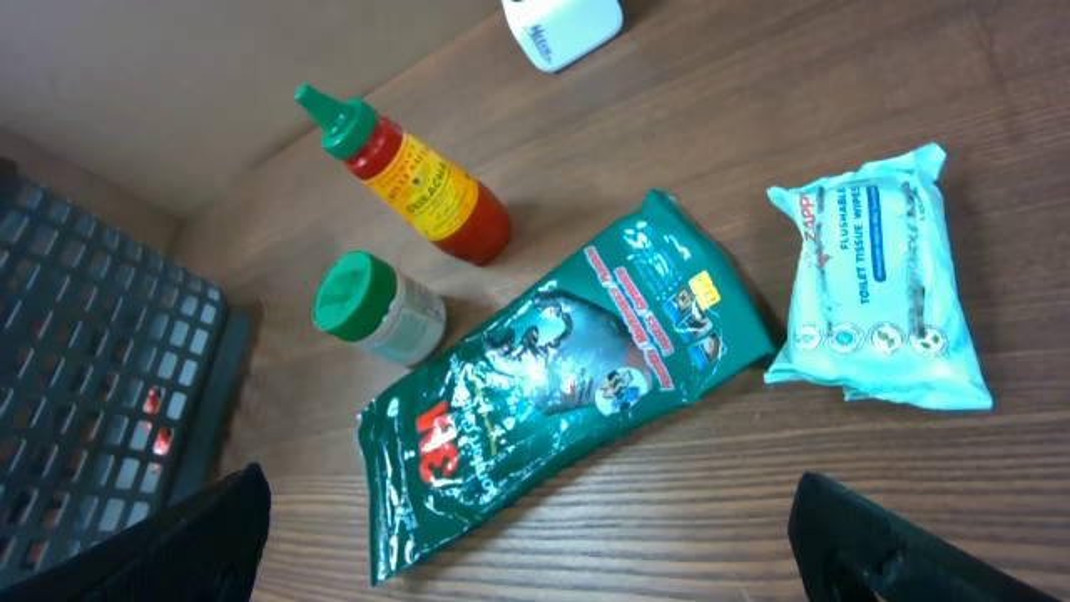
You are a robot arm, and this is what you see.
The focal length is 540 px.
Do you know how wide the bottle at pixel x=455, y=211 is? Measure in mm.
Approximately 46 millimeters.

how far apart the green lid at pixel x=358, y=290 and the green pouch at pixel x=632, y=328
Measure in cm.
Approximately 19.2 centimeters.

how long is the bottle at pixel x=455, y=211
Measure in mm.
Approximately 179 millimeters.

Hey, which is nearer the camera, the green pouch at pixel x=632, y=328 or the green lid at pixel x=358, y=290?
The green pouch.

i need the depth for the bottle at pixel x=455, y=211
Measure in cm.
Approximately 39.3 centimeters.

